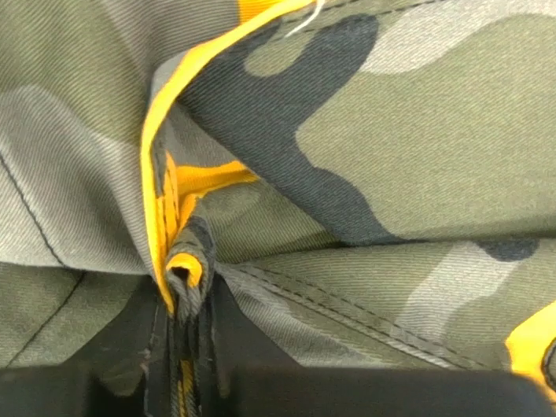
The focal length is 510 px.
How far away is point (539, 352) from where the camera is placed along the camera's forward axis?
0.146m

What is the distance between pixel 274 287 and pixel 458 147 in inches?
2.23

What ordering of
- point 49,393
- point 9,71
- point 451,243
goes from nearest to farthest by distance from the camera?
1. point 49,393
2. point 9,71
3. point 451,243

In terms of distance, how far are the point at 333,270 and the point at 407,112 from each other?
4.3 cm

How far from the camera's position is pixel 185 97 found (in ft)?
0.378

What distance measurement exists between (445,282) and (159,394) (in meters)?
0.089

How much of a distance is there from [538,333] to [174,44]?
118mm

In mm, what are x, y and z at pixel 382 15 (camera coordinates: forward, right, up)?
(118, 22, 42)

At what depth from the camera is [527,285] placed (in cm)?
14.0

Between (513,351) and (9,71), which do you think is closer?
(9,71)

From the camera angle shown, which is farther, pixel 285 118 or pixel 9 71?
pixel 285 118

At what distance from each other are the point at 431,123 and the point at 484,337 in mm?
58

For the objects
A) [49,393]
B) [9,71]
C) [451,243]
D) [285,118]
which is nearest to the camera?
[49,393]

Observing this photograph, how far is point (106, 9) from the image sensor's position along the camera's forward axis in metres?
0.098

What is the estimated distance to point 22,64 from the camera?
0.308 feet

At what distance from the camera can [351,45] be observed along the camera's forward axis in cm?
11.8

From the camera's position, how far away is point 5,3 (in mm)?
89

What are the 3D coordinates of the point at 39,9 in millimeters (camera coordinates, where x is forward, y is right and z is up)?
(93, -46, 39)

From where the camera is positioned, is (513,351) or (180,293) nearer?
(180,293)

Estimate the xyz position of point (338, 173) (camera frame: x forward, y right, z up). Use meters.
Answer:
(0.128, 0.014, 0.008)

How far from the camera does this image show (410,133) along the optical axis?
0.422 feet

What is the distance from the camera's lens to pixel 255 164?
0.406 ft
